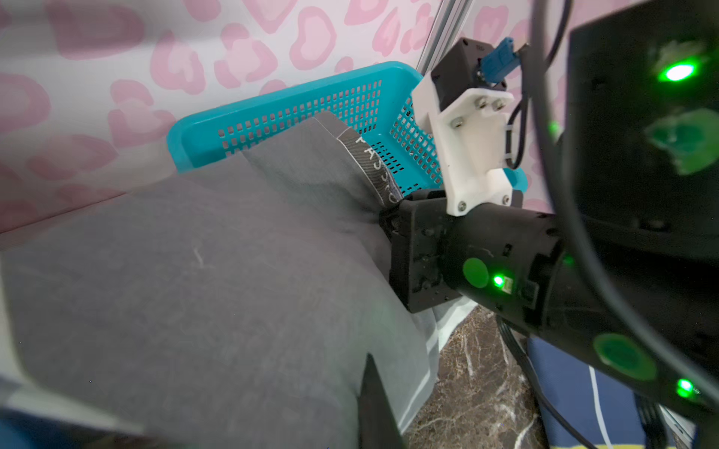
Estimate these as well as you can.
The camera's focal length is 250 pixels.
[request] How far is the spot at [649, 109] from me, looking through this camera? In millimetres, please. Just the number.
[reply] 65
[request] What is the depth value of the spot at [277, 110]? In millimetres, please. Just the number.
[reply] 300
[request] From where this photo was taken, how far away is the spot at [542, 219]? In millimetres, please. Just the number.
[reply] 116
[request] camera distance: the spot at [552, 197] less than the spot at [307, 75]? Return a boolean.
[reply] true
[request] How far away does the spot at [66, 171] sit from the point where this was shot? In millimetres, please. Just the number.
[reply] 262
[request] If I drew a straight line from the spot at [66, 171] to the spot at [277, 110], how long would it be? In millimetres, please. Just the number.
[reply] 226
